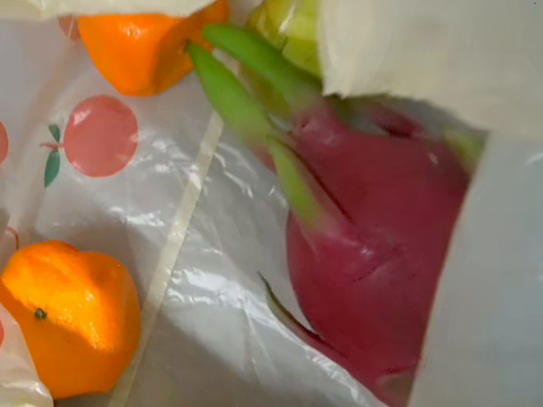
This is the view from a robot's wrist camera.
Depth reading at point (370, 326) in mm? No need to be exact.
about 223 millimeters
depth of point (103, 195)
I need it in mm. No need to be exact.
about 291 millimeters
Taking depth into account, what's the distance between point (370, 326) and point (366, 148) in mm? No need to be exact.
about 61 millimeters
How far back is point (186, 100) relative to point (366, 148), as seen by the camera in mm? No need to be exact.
about 75 millimeters
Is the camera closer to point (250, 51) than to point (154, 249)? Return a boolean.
true
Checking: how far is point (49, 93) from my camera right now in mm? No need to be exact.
about 294 millimeters
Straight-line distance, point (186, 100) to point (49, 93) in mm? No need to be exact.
about 77 millimeters
